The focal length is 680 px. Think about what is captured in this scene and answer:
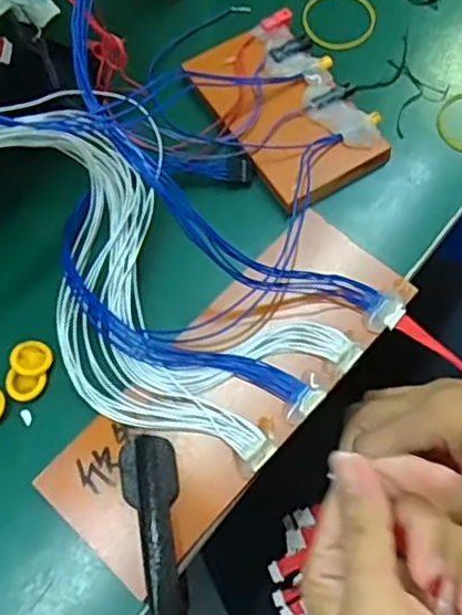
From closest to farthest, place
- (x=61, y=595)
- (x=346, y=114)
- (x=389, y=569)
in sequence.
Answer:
(x=389, y=569), (x=61, y=595), (x=346, y=114)

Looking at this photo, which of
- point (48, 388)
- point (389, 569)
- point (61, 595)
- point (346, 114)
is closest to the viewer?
point (389, 569)

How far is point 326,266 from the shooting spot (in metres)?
0.366

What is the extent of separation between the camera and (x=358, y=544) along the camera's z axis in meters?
0.273

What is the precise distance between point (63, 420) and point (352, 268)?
16.7 centimetres

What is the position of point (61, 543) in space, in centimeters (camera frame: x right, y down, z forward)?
(-7.7, 10.7, 31.4)

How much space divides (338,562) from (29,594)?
0.138 meters

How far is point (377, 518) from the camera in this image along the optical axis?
0.913 ft

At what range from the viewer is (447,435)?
34.3cm

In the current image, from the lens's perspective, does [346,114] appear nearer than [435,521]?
No

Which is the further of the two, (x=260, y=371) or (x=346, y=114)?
(x=346, y=114)

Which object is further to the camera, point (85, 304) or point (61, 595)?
point (85, 304)

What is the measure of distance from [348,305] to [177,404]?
100mm

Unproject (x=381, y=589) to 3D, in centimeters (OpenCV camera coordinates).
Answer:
(5.7, 10.7, 26.4)

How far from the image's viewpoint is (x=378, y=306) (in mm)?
341

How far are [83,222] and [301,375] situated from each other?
139mm

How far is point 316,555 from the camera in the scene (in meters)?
0.292

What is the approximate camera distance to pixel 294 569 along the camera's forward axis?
1.299 ft

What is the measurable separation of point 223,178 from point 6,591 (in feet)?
0.767

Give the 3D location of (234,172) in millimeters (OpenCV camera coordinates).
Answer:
(2, -77, 382)

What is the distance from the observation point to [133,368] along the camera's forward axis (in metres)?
0.334

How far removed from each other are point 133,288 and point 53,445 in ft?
0.281

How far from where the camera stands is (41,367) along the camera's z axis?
0.341m
